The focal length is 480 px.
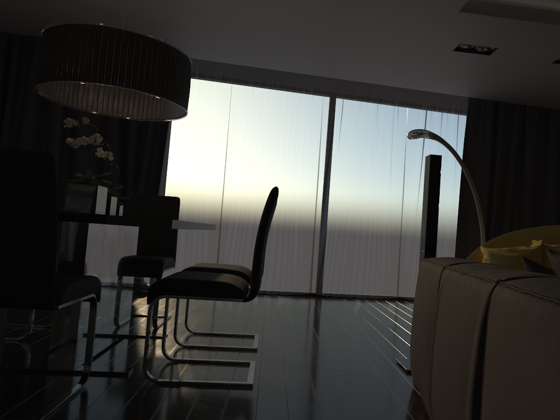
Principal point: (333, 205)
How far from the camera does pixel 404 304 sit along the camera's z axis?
18.4 ft

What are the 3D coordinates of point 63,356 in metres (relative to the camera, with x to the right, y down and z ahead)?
(-1.28, 0.72, 2.29)

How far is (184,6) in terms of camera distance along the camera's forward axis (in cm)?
390

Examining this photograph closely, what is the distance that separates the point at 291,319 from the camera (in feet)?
13.6

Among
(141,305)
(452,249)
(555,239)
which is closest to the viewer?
(141,305)

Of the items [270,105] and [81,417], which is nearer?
[81,417]

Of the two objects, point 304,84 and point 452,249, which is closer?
point 304,84

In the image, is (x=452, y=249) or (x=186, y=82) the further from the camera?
(x=452, y=249)

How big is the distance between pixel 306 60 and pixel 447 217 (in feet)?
8.79

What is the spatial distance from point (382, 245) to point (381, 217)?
35 centimetres

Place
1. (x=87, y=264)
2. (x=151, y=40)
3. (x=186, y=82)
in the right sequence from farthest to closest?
1. (x=186, y=82)
2. (x=151, y=40)
3. (x=87, y=264)

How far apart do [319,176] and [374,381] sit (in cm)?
354

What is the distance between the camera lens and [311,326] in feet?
12.8

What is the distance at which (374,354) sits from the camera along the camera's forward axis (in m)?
3.09

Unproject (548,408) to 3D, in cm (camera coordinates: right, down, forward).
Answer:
(34, 32, 76)

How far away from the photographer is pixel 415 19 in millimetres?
3824

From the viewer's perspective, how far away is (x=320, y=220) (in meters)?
5.81

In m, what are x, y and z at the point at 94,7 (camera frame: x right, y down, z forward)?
(-2.00, -1.66, 4.03)

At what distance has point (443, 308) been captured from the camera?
5.57 feet

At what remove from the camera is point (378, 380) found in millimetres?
2524

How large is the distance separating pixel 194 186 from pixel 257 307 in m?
1.67

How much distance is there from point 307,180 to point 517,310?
4.84 m

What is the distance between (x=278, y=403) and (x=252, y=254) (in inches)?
140
